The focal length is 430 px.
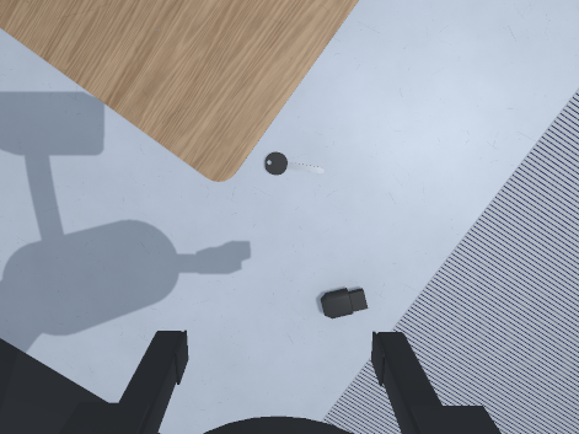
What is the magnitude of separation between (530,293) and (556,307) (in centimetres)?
8.6

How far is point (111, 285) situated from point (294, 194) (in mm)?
191

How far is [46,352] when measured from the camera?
0.41 meters

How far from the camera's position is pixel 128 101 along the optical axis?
1.178 ft

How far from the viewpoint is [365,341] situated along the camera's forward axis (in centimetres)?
40.3

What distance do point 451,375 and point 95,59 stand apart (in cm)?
128.0

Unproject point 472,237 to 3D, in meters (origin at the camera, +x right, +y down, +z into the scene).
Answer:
(0.503, 0.057, 1.206)

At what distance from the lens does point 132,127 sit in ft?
1.20

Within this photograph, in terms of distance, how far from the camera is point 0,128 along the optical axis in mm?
367

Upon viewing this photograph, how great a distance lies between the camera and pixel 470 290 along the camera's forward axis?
4.054ft

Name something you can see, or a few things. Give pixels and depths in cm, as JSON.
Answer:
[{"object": "key", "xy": [283, 164], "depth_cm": 36.9}, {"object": "plug", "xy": [343, 303], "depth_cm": 38.1}]

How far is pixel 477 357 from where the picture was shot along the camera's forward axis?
4.181ft

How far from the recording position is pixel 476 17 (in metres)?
0.35

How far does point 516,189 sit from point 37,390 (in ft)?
3.84

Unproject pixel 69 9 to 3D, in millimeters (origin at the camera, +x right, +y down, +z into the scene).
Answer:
(-181, -171, 345)
